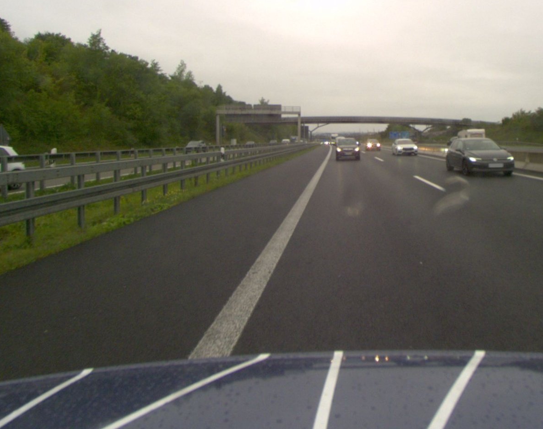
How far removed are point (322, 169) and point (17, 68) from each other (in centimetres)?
2816

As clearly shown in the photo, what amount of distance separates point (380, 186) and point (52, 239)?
29.9 feet

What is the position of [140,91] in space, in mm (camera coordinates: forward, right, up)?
(56350, -16728, 16277)

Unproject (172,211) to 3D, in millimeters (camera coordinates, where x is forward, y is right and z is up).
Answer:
(11116, -2338, 159)

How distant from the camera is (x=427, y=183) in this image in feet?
45.6

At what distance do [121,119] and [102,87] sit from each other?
7.43m

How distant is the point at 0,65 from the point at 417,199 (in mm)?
35141

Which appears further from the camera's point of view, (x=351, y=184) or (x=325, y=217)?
(x=351, y=184)

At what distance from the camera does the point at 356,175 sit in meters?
18.1

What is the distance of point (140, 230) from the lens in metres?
8.87

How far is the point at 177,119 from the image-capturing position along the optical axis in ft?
227

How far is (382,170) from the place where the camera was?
19.9 meters

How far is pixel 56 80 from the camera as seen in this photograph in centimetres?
5183

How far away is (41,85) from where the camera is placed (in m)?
48.2

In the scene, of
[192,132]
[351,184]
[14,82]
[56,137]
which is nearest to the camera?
[351,184]

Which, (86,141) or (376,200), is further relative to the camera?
(86,141)

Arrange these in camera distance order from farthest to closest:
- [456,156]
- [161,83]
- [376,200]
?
[161,83], [456,156], [376,200]

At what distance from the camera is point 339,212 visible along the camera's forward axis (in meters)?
9.41

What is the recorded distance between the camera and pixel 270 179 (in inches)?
706

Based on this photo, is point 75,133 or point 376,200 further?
point 75,133

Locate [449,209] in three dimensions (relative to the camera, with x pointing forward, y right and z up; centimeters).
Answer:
(898, 402, 9)

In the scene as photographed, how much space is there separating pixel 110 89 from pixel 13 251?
54.4 meters

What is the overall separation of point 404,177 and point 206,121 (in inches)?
2540
